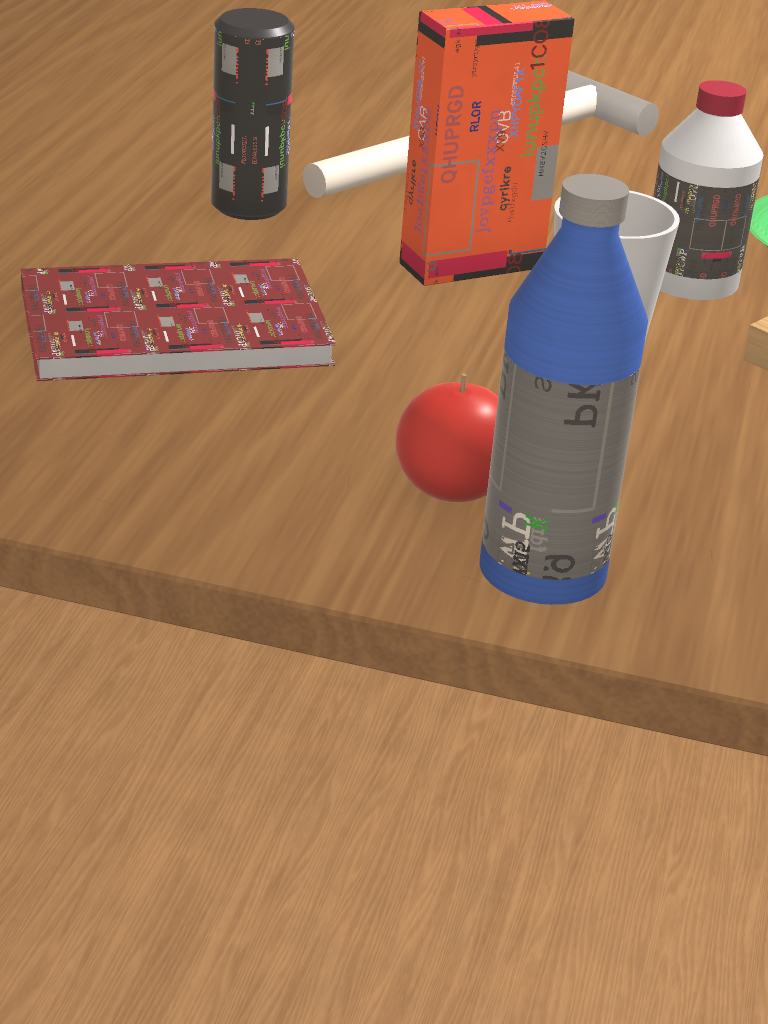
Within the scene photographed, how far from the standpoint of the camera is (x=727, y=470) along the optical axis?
1035mm

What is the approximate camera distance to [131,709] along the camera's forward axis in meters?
1.90

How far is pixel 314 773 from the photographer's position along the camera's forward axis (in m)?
1.83

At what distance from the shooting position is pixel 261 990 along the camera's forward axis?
5.210 ft

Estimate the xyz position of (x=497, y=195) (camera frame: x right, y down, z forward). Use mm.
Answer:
(73, -204, 1196)

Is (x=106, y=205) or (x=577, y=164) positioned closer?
(x=106, y=205)

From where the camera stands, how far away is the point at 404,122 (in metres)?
1.46

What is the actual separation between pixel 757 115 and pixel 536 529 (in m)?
0.76

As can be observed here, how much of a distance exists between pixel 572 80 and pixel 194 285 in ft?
1.58

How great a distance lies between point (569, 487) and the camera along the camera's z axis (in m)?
0.88

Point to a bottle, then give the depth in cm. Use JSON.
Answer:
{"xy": [565, 405], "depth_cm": 85.3}

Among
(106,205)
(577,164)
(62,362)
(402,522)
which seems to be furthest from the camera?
(577,164)

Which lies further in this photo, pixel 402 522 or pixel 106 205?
pixel 106 205

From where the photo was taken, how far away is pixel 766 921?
5.578ft

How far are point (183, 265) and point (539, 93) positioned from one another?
250 millimetres

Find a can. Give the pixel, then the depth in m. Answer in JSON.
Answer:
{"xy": [251, 112], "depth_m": 1.233}

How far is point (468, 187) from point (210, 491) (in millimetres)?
318

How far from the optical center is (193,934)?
5.373 ft

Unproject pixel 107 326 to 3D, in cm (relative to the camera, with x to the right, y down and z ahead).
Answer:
(-16.4, -11.0, 109.8)
